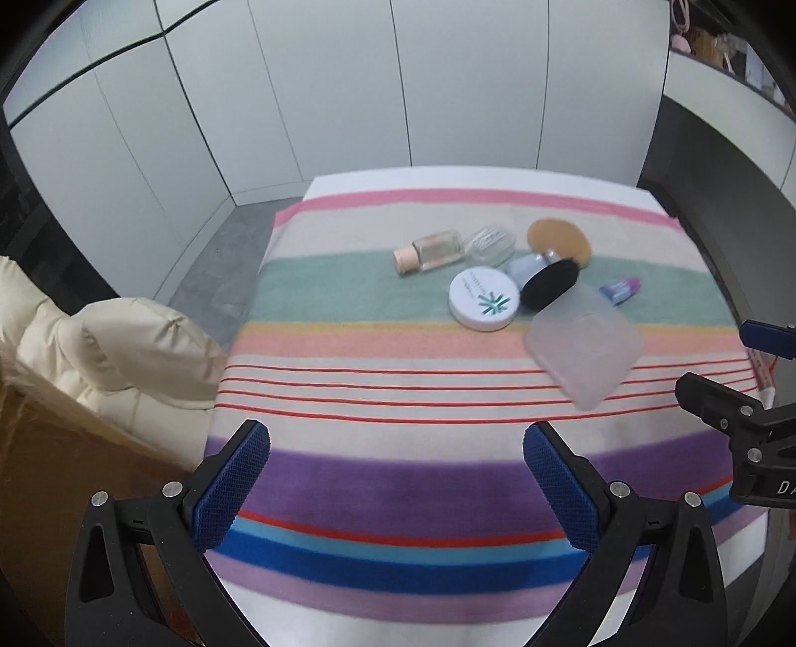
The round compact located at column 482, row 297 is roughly 0.056 metres across.
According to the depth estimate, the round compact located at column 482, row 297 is 0.227 metres from the camera.
